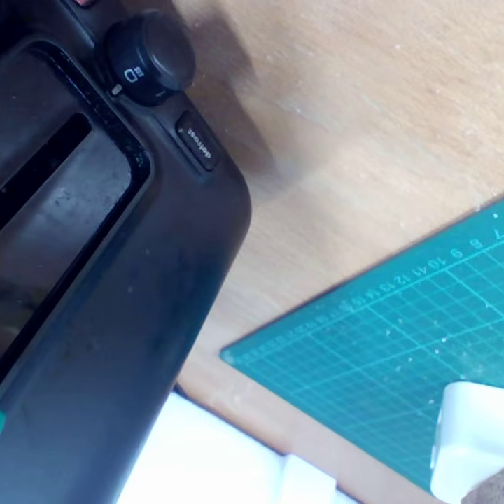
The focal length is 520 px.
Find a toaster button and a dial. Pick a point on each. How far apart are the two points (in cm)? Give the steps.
Toaster button: pixel (196, 141), depth ≈ 24.8 cm
Dial: pixel (150, 50), depth ≈ 21.0 cm
Difference across the image ≈ 3.0 cm
Depth difference = 24.8 - 21.0 = 3.8 cm
Straight-line distance = √(difference across the image² + depth difference²) = √(3.0² + 3.8²) = 4.8 cm
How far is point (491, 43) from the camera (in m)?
0.226
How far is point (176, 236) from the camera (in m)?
0.233
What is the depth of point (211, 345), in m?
0.512
